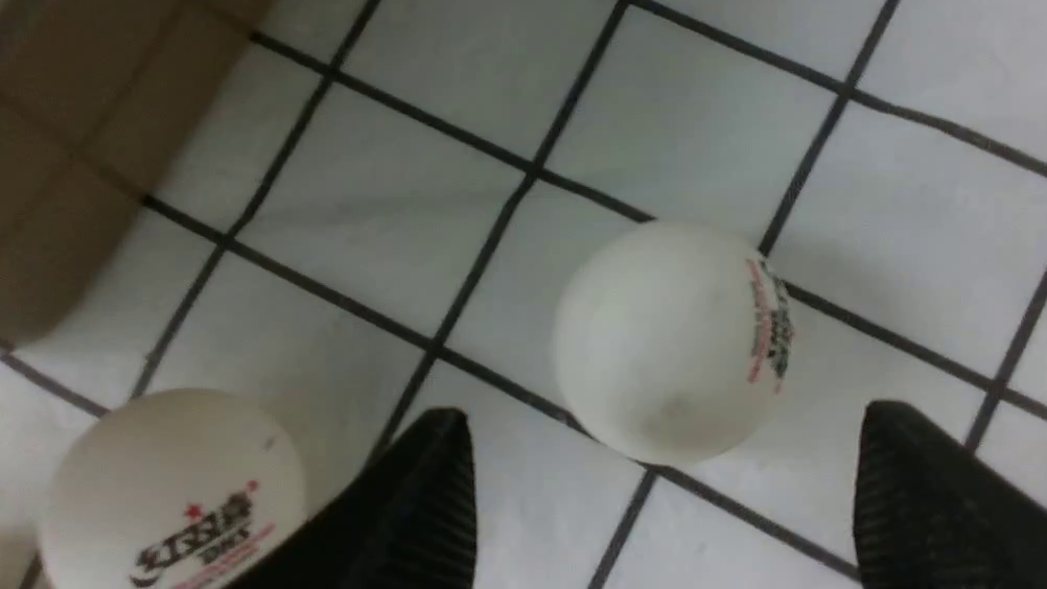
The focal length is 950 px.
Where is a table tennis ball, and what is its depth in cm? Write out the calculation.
Position in the image: (673, 324)
Edge pixels: (651, 461), (690, 224)
Size in the image = √((690 - 651)² + (461 - 224)²) = 240 px
Actual size ≈ 3.8 cm
Distance from the camera = focal length × actual size / size in the image = 950 × 3.8 / 240 = 15.0 cm
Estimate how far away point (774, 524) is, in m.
0.166
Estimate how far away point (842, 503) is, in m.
0.165
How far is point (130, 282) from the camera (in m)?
0.188
